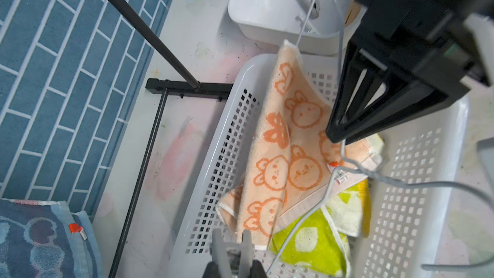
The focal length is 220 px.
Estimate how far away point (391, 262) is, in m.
0.248
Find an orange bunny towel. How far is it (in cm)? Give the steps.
Pixel: (291, 153)
Edges: (254, 138), (327, 167)
Size in pixels = √((327 − 254)² + (167 − 138)²) = 79 px
Physical size ≈ 10.9 cm
Depth = focal length × physical size ÷ size in pixels = 220 × 10.9 ÷ 79 = 30.4 cm
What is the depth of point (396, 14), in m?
0.132
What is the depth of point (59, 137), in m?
0.438
